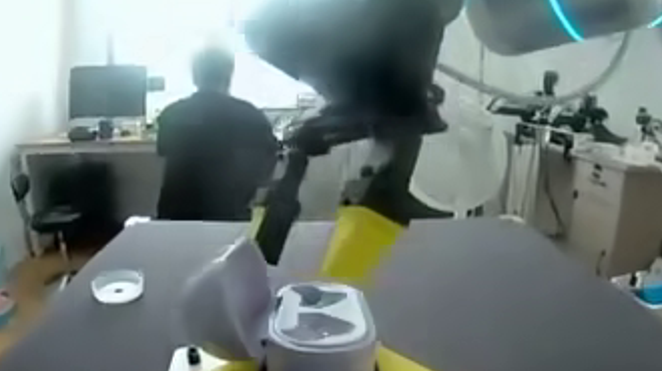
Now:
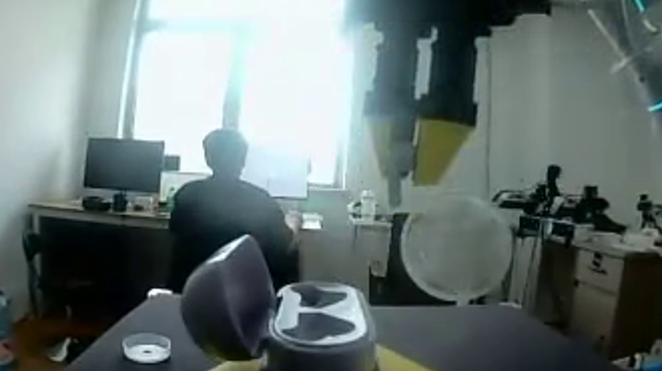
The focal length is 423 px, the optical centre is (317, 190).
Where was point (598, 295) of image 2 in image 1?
[598, 208]
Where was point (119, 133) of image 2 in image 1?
[102, 58]
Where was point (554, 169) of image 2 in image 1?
[551, 76]
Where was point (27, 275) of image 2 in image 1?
[19, 216]
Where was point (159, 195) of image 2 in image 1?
[145, 117]
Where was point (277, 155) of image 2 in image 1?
[263, 66]
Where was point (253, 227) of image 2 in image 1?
[242, 144]
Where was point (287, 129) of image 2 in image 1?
hidden
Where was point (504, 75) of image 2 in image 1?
out of view
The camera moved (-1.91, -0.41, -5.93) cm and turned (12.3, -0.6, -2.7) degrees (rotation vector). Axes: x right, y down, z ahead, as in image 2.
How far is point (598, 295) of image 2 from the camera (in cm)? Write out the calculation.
In image 1: (598, 208)
Lens distortion: too large to triangulate
Depth by eye ~ 159.8 cm
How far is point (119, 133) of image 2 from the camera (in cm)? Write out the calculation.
In image 1: (102, 58)
Lens distortion: too large to triangulate
Depth by eye ~ 288.1 cm
